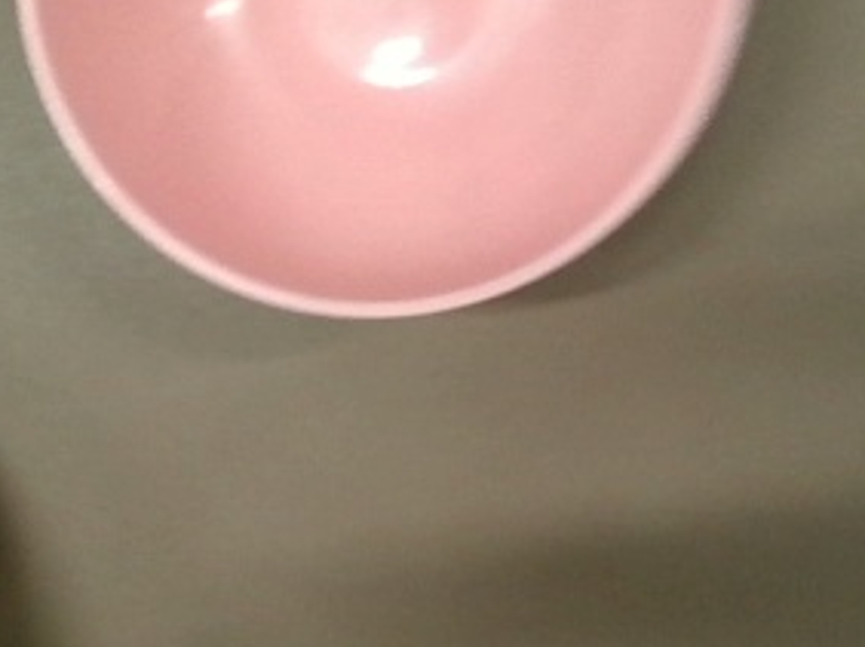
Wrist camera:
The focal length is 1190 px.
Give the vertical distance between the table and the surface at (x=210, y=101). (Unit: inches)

0.9 inches.

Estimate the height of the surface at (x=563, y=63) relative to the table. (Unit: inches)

0.7 inches.

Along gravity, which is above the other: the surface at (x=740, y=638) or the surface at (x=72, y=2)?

The surface at (x=72, y=2).

